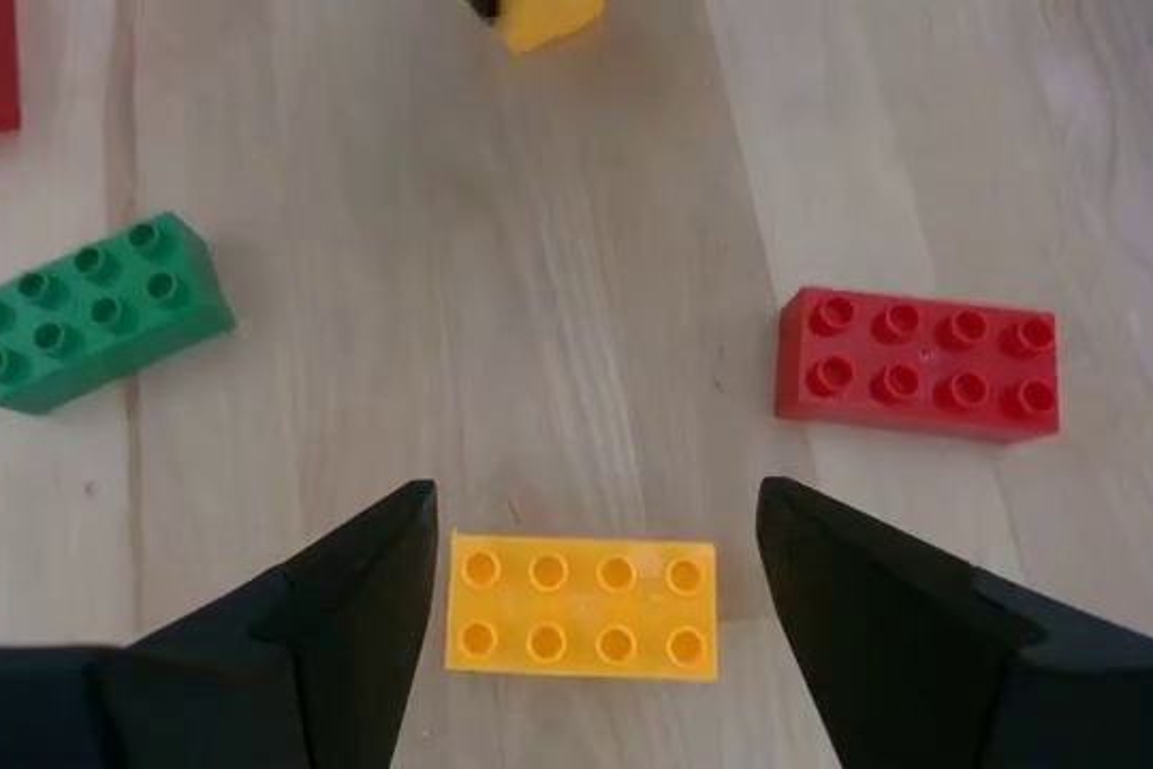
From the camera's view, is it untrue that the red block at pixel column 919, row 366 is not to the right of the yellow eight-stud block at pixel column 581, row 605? Yes.
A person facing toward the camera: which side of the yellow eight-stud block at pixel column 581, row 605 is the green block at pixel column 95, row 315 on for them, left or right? Right.
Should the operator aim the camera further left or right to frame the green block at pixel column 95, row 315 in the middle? Left.
